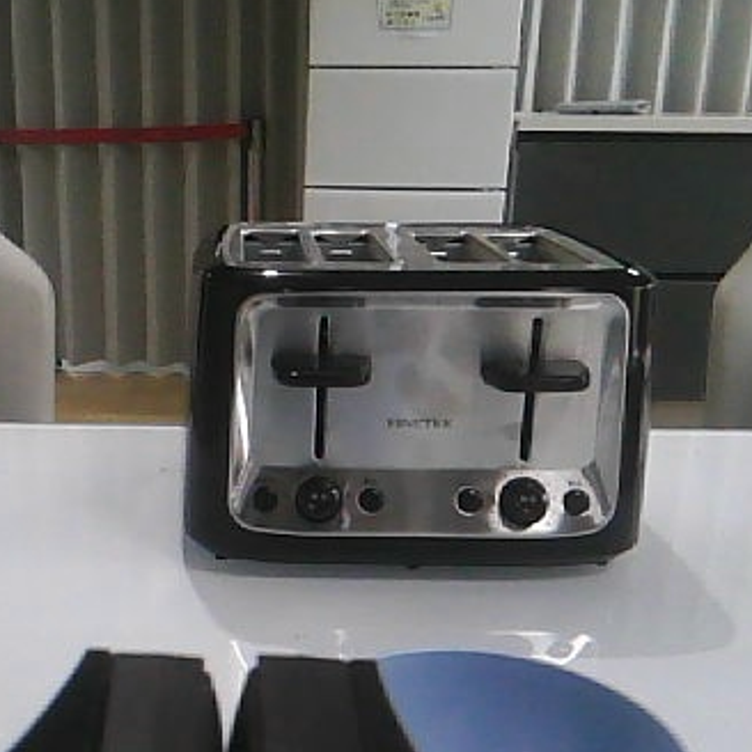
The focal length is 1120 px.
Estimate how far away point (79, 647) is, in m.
0.56
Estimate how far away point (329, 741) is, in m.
0.10
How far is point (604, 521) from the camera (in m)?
0.64
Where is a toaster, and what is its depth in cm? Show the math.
Position in the image: (416, 395)
Opposite edges: (190, 388), (646, 398)
Span in pixels = √((646 − 190)² + (398 − 388)²) = 456 px
True span ≈ 25.3 cm
Distance from the camera = focal length × true span ÷ span in pixels = 1120 × 25.3 ÷ 456 = 62.1 cm
